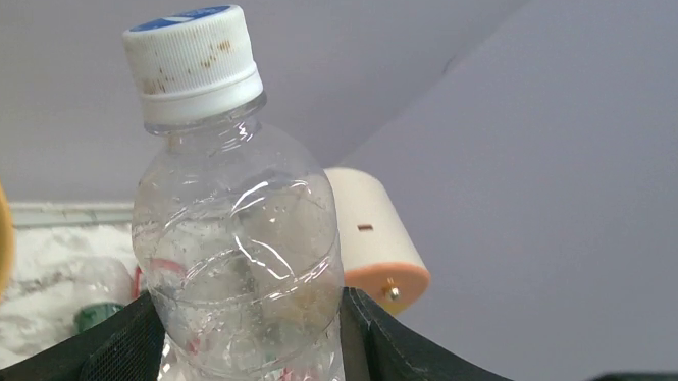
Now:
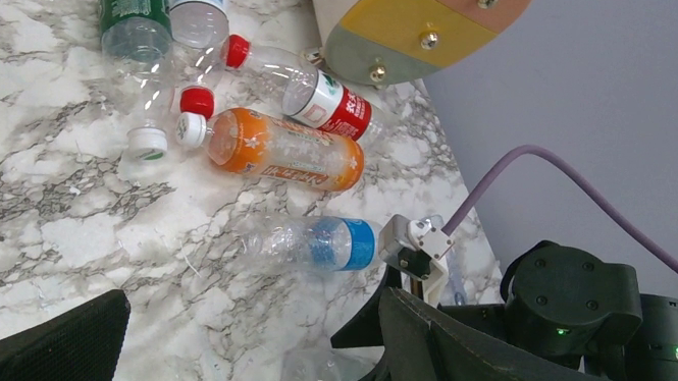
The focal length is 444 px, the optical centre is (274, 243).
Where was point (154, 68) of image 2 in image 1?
out of view
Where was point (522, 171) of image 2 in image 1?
out of view
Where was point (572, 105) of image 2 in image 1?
[489, 346]
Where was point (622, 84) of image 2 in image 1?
[522, 330]
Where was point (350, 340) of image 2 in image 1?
out of view
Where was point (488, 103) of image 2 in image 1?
hidden
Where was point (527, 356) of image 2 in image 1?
on the gripper
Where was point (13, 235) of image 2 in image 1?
out of view
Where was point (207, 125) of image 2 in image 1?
out of view
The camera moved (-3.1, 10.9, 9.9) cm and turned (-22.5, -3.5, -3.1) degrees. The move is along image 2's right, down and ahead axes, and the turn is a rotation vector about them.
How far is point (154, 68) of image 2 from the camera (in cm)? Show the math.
Match in image 1: out of view, so can't triangulate
Estimated depth ~ 39.5 cm
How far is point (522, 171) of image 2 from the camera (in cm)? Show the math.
Match in image 1: out of view, so can't triangulate
Estimated depth ~ 75.6 cm
